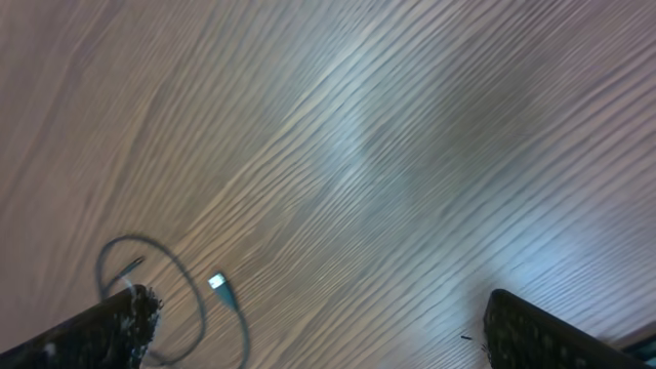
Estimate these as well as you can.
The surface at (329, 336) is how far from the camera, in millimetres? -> 370 mm.
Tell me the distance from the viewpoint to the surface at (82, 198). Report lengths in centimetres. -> 40.6 cm.
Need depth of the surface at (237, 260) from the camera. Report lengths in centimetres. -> 37.4 cm.
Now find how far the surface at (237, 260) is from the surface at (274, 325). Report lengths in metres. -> 0.087 m.
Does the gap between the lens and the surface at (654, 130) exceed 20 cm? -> Yes.
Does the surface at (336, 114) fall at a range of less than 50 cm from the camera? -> Yes.
